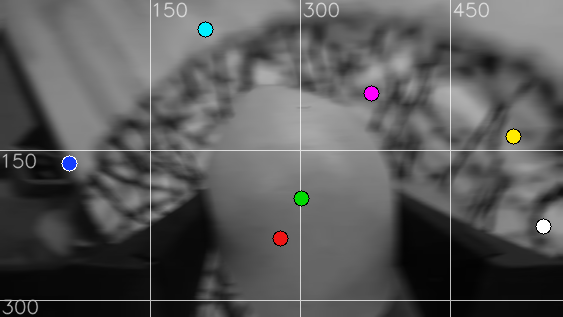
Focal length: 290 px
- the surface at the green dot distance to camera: 8cm
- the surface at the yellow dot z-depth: 22cm
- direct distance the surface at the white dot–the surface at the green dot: 23cm
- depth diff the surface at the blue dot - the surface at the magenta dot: 9cm
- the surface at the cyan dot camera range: 31cm
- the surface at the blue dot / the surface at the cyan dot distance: 23cm
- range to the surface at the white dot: 21cm
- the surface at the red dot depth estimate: 8cm
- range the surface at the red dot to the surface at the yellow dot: 23cm
